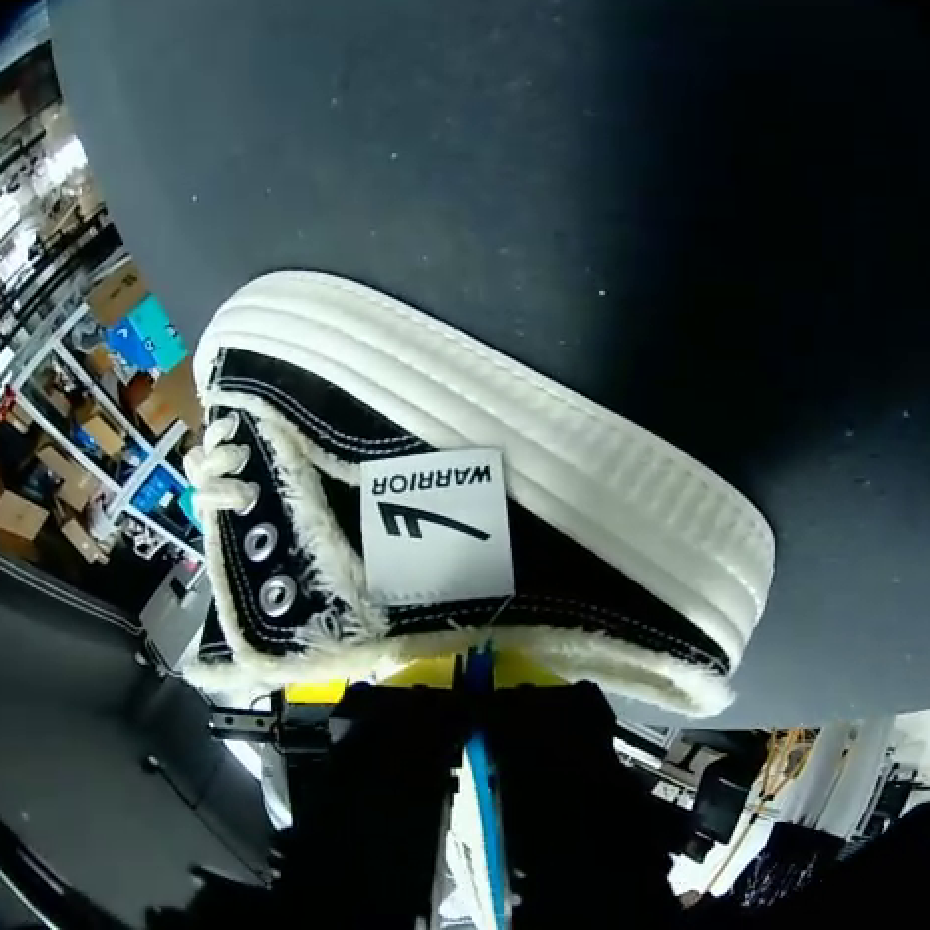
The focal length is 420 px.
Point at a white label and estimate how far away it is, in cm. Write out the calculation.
Pixel: (433, 510)
Edge pixels: (428, 455), (442, 599)
Size in pixels = sqrt((442 - 428)^2 + (599 - 455)^2) = 145 px
Real size: about 3.5 cm
Depth = focal length * real size / size in pixels = 420 * 3.5 / 145 = 10.1 cm
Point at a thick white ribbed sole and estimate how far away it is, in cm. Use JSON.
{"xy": [592, 472], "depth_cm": 9.8}
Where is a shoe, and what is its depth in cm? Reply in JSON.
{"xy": [642, 556], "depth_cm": 9.0}
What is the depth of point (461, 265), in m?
0.093
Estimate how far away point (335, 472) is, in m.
0.113
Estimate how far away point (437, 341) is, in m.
0.116
